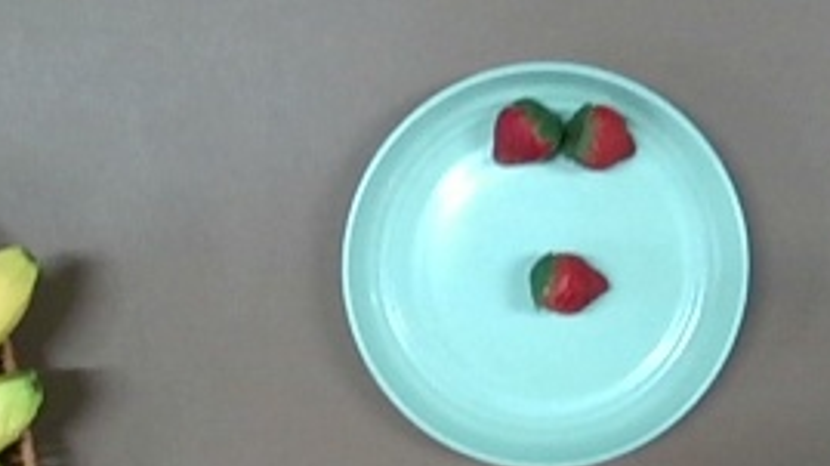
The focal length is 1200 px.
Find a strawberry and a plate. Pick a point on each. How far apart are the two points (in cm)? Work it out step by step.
Strawberry: at (569, 282), depth ≈ 58.0 cm
Plate: at (519, 387), depth ≈ 61.4 cm
Difference across the image ≈ 5.6 cm
Depth difference = 61.4 - 58.0 = 3.4 cm
Distance = sqrt(difference across the image^2 + depth difference^2) = sqrt(5.6^2 + 3.4^2) = 6.6 cm
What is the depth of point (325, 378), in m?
0.622
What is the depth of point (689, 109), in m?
0.597
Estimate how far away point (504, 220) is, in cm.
60.3
